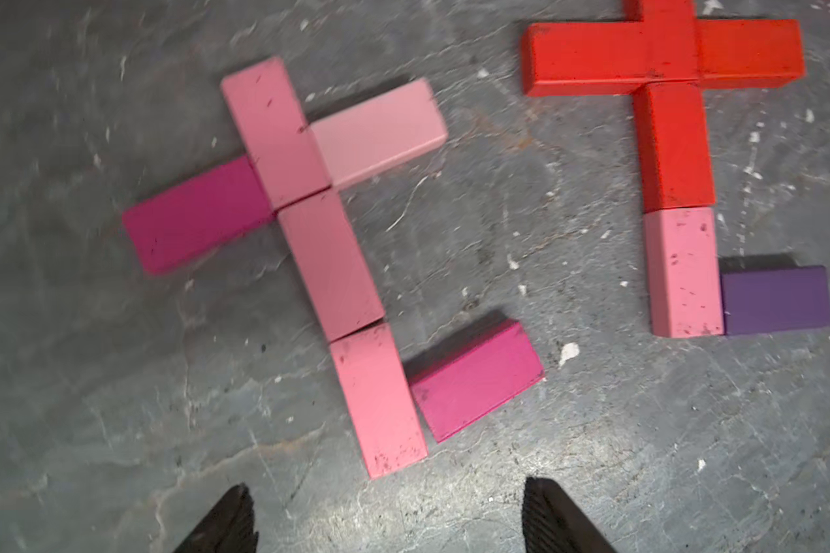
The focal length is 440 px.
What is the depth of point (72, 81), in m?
0.21
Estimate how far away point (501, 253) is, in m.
0.22
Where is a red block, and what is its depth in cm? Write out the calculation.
Position in the image: (670, 117)
Edges: (666, 84), (680, 207)
Apparent size = √((680 - 666)² + (207 - 84)²) = 124 px
Actual size ≈ 6.0 cm
Depth = focal length · actual size / apparent size = 440 · 6.0 / 124 = 21.3 cm
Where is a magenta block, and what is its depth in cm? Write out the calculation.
Position in the image: (474, 381)
Edges: (422, 413), (532, 346)
Apparent size = √((532 - 422)² + (413 - 346)²) = 129 px
Actual size ≈ 6.0 cm
Depth = focal length · actual size / apparent size = 440 · 6.0 / 129 = 20.5 cm
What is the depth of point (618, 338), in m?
0.23
